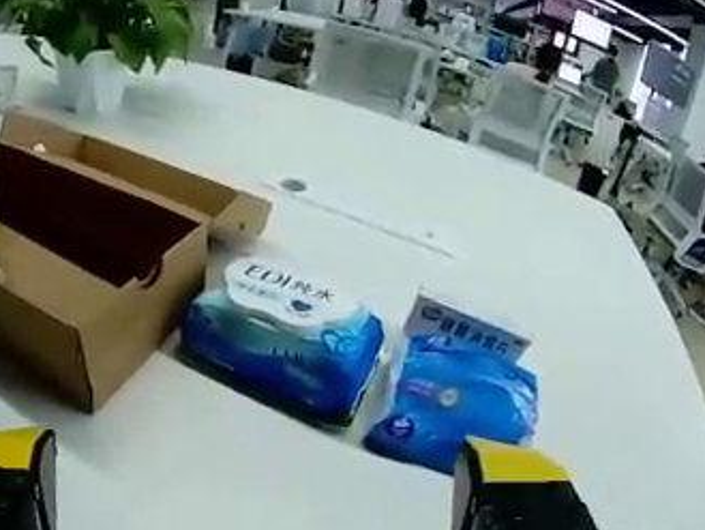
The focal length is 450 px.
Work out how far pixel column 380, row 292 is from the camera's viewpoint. Somewhere near 0.497 m.
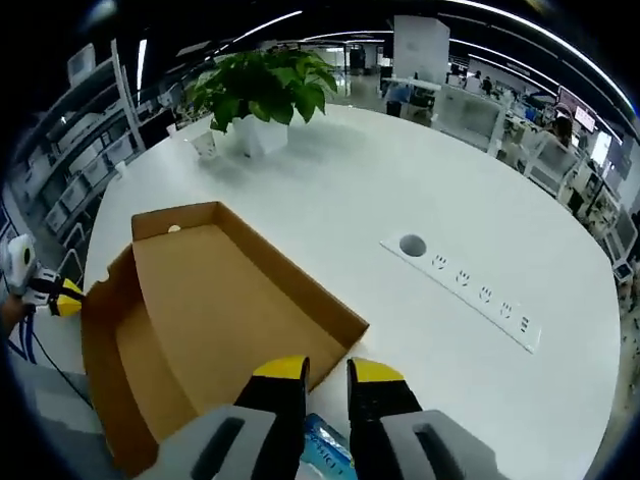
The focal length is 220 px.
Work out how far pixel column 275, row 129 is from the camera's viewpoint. Somewhere near 0.494 m.
